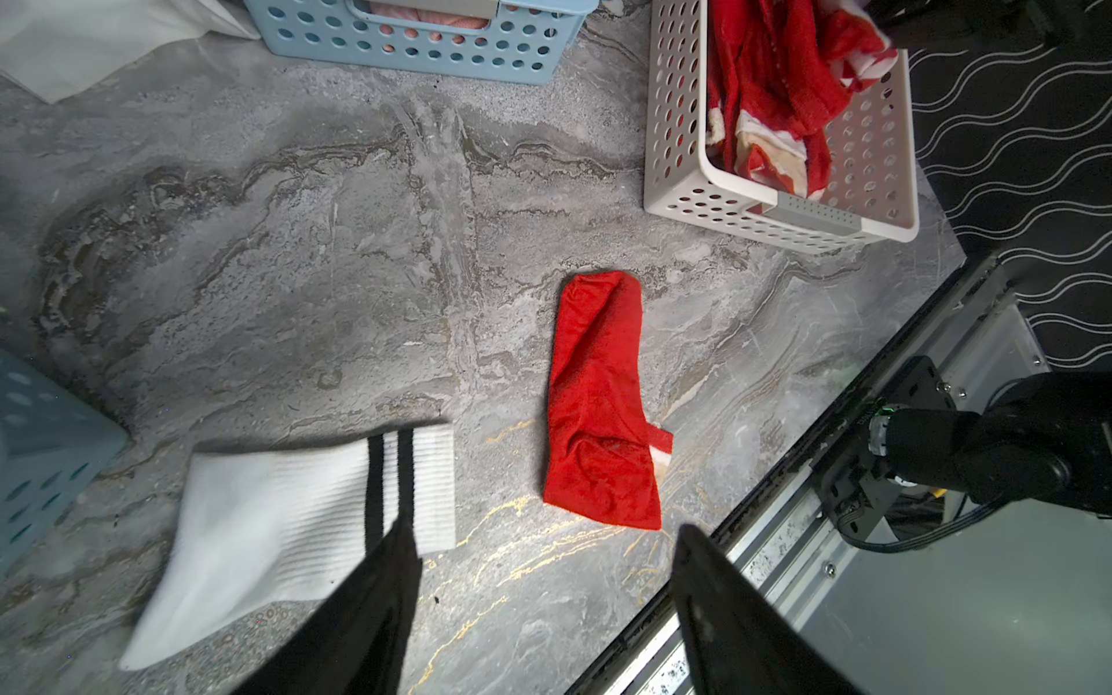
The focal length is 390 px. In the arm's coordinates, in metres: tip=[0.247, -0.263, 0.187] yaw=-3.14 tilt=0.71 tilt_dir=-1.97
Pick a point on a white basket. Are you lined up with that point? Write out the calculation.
White basket: at (674, 120)
Going straight down, the gripper lands at: (465, 456)
Offset right in the picture ≈ 0.137 m
Offset up in the picture ≈ 0.227 m
Picture right, in the arm's axes = (cos(yaw), sin(yaw)) = (cos(-3.14), sin(-3.14)) = (-1.000, -0.002)
Picture up, in the arm's axes = (-sin(yaw), cos(yaw)) = (0.002, -1.000)
Move = offset right × picture right + offset up × picture up = 0.137 × (-1.000, -0.002) + 0.227 × (0.002, -1.000) = (-0.137, -0.227) m
Target = tip + move = (0.247, -0.263) + (-0.137, -0.227) = (0.110, -0.490) m
Length of the move = √((-0.137)² + (-0.227)²) = 0.265 m
Lined up (within 0.02 m)? 0.265 ≥ 0.02, so no
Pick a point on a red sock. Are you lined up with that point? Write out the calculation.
Red sock: at (602, 409)
Going straight down, the gripper lands at: (465, 456)
Offset right in the picture ≈ 0.092 m
Offset up in the picture ≈ 0.029 m
Picture right, in the arm's axes = (cos(yaw), sin(yaw)) = (cos(-3.14), sin(-3.14)) = (-1.000, -0.002)
Picture up, in the arm's axes = (-sin(yaw), cos(yaw)) = (0.002, -1.000)
Move = offset right × picture right + offset up × picture up = 0.092 × (-1.000, -0.002) + 0.029 × (0.002, -1.000) = (-0.092, -0.029) m
Target = tip + move = (0.247, -0.263) + (-0.092, -0.029) = (0.155, -0.292) m
Length of the move = √((-0.092)² + (-0.029)²) = 0.096 m
Lined up (within 0.02 m)? 0.096 ≥ 0.02, so no
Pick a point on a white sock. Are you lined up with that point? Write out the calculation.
White sock: at (288, 529)
Going straight down, the gripper lands at: (465, 456)
Offset right in the picture ≈ -0.097 m
Offset up in the picture ≈ -0.032 m
Picture right, in the arm's axes = (cos(yaw), sin(yaw)) = (cos(-3.14), sin(-3.14)) = (-1.000, -0.002)
Picture up, in the arm's axes = (-sin(yaw), cos(yaw)) = (0.002, -1.000)
Move = offset right × picture right + offset up × picture up = -0.097 × (-1.000, -0.002) + (-0.032) × (0.002, -1.000) = (0.097, 0.032) m
Target = tip + move = (0.247, -0.263) + (0.097, 0.032) = (0.344, -0.231) m
Length of the move = √(0.097² + 0.032²) = 0.102 m
Lined up (within 0.02 m)? 0.102 ≥ 0.02, so no
